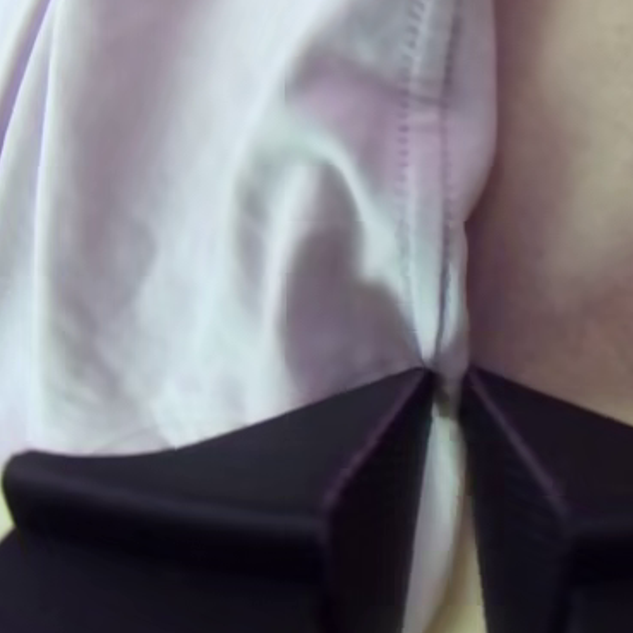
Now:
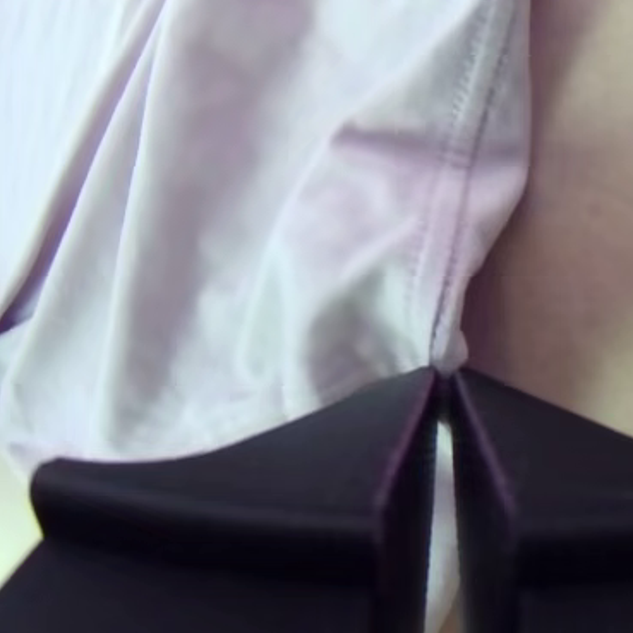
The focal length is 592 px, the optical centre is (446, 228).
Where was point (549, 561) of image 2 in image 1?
on the gripper
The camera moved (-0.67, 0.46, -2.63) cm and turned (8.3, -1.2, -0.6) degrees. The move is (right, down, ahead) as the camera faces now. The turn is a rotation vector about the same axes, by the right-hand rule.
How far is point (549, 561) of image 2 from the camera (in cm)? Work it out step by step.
Same point in image 1: it moves with the camera, so can't triangulate
Depth ≈ 3.7 cm
